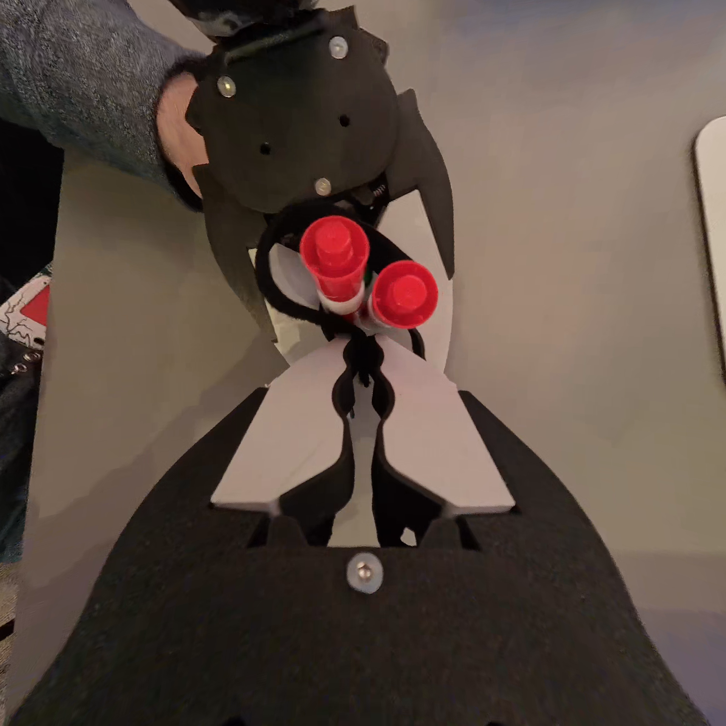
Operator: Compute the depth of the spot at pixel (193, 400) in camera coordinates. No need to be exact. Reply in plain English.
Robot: 9 in or so.
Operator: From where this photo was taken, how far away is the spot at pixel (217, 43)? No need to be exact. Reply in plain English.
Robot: It's about 4 in away.
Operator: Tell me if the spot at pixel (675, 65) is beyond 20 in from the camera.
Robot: Nope
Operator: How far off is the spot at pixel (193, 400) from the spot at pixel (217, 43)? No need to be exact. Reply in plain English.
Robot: It comes to 8 in.
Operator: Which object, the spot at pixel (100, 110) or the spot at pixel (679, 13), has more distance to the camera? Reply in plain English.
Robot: My answer is the spot at pixel (679, 13).
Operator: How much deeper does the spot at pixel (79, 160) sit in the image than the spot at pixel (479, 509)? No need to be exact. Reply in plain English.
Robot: Approximately 7 in.
